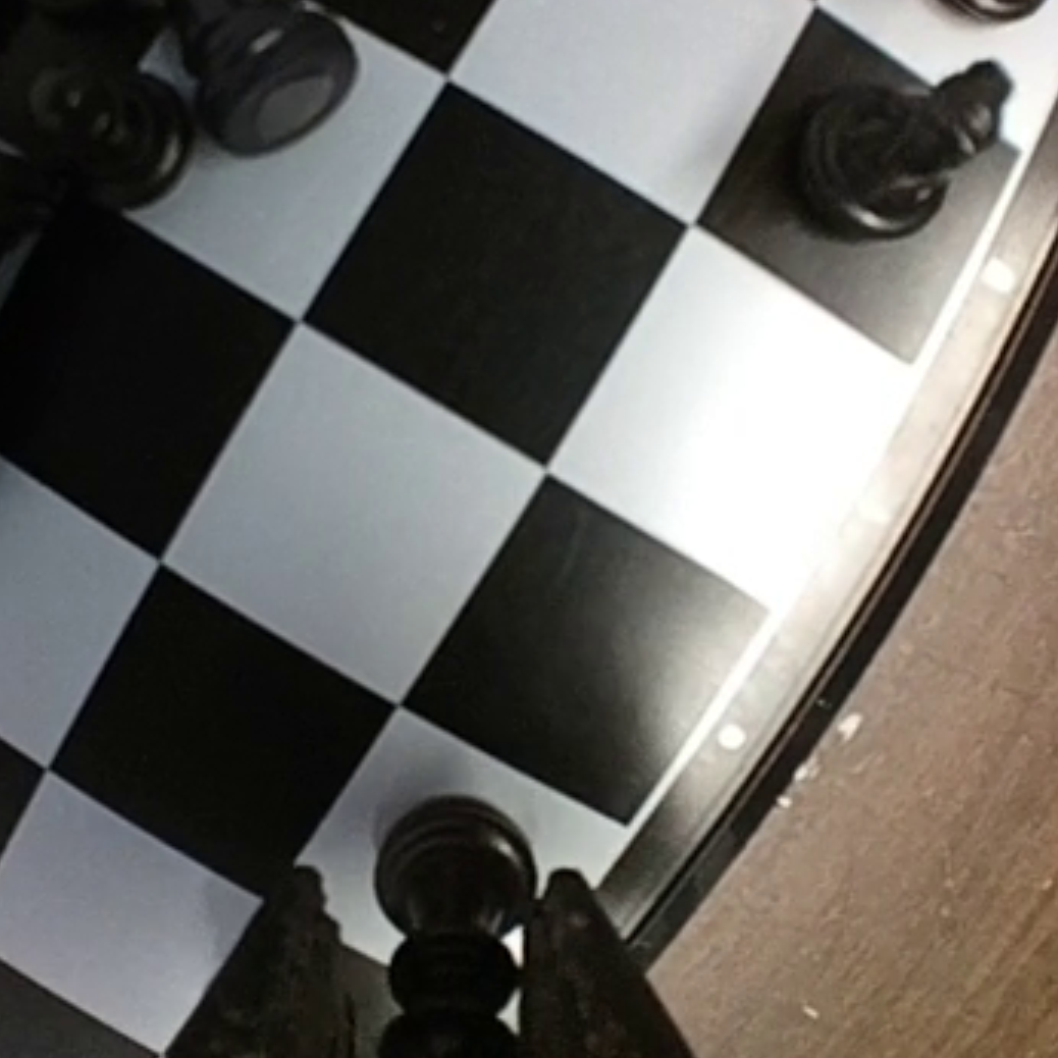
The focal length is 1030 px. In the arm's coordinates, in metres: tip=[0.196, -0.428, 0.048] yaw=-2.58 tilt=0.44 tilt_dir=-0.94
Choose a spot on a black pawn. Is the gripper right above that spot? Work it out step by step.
Black pawn: pixel (457, 863)
Where the gripper would land: (430, 917)
Error right in the picture ≈ 0.003 m
Error up in the picture ≈ 0.005 m
Picture right, in the arm's axes = (cos(yaw), sin(yaw)) = (cos(-2.58), sin(-2.58)) = (-0.846, -0.533)
Picture up, in the arm's axes = (-sin(yaw), cos(yaw)) = (0.533, -0.846)
Move = error right × picture right + error up × picture up = 0.003 × (-0.846, -0.533) + 0.005 × (0.533, -0.846) = (0.000, -0.006) m
Target = tip + move = (0.196, -0.428) + (0.000, -0.006) = (0.196, -0.434) m
Length of the move = √(0.000² + (-0.006)²) = 0.006 m
Lined up (within 0.02 m)? 0.006 < 0.02, so yes
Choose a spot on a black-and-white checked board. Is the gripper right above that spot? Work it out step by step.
Black-and-white checked board: pixel (475, 451)
Where the gripper would land: (430, 917)
Error right in the picture ≈ 0.004 m
Error up in the picture ≈ 0.046 m
Picture right, in the arm's axes = (cos(yaw), sin(yaw)) = (cos(-2.58), sin(-2.58)) = (-0.846, -0.533)
Picture up, in the arm's axes = (-sin(yaw), cos(yaw)) = (0.533, -0.846)
Move = error right × picture right + error up × picture up = 0.004 × (-0.846, -0.533) + 0.046 × (0.533, -0.846) = (0.021, -0.041) m
Target = tip + move = (0.196, -0.428) + (0.021, -0.041) = (0.217, -0.469) m
Length of the move = √(0.021² + (-0.041)²) = 0.046 m
Lined up (within 0.02 m)? 0.046 ≥ 0.02, so no
